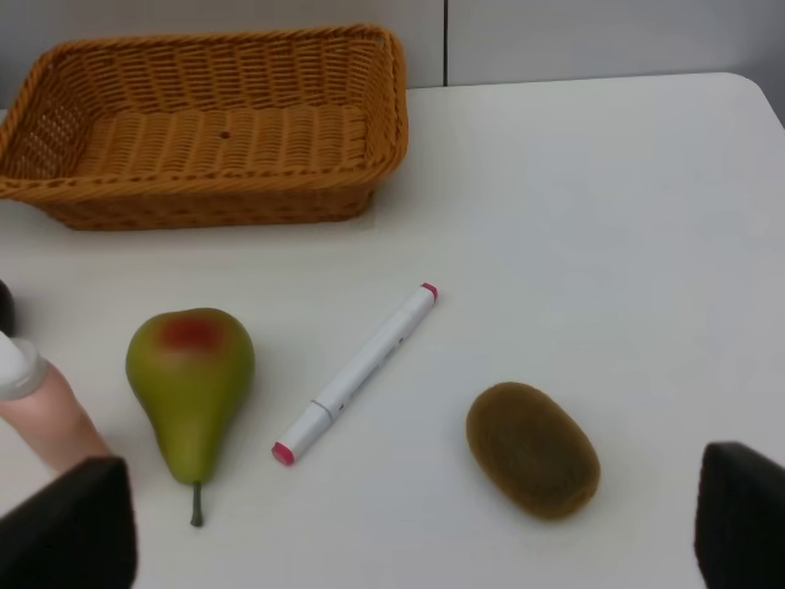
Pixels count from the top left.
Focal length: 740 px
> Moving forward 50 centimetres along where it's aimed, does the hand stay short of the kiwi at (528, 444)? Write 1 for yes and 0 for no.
0
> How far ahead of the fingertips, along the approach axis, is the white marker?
27.9 centimetres.
